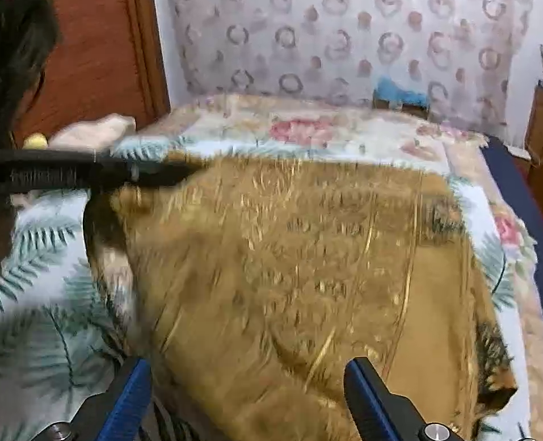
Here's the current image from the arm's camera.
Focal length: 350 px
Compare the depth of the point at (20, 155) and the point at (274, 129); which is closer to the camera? The point at (20, 155).
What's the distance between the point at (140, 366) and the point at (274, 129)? 124.3 cm.
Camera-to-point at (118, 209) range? 18.8 cm.
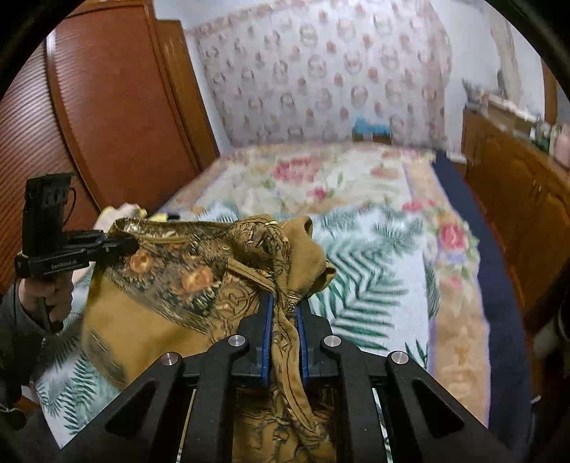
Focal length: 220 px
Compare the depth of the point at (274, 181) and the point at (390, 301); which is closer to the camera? The point at (390, 301).
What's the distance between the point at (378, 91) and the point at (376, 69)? 20.1 cm.
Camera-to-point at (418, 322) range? 40.7 cm.
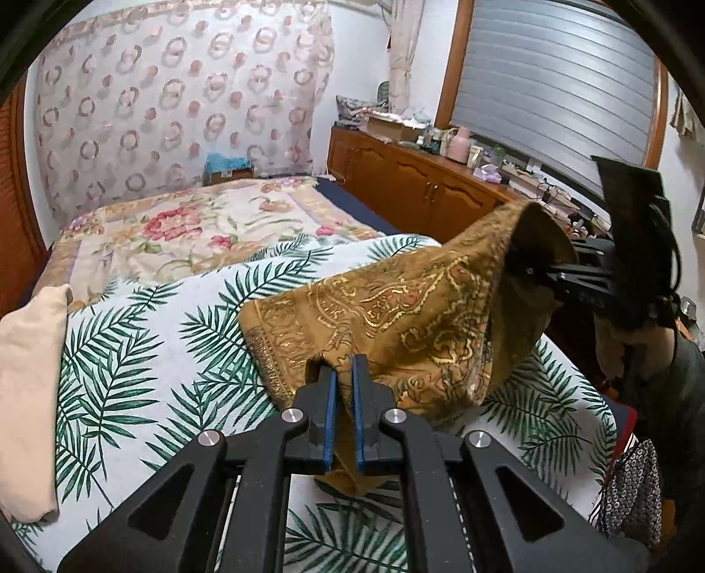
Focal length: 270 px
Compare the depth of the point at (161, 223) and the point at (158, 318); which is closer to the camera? The point at (158, 318).
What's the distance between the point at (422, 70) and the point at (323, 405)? 230.0 cm.
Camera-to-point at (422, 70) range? 146.6 cm.
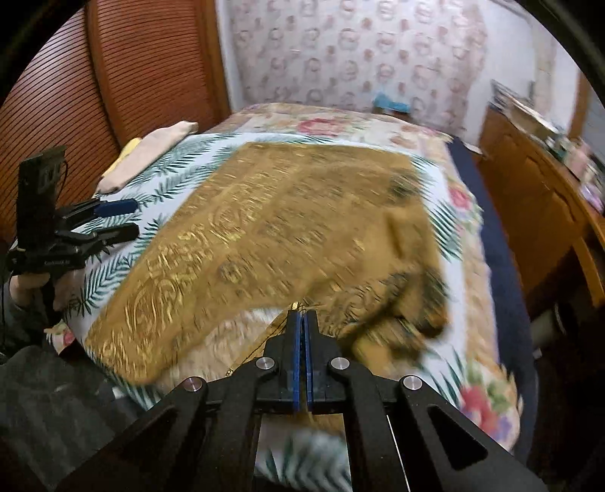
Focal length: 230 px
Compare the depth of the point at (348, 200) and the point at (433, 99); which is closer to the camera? The point at (348, 200).
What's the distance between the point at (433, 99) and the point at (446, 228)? 192.6 cm.
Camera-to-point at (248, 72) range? 167.3 cm.
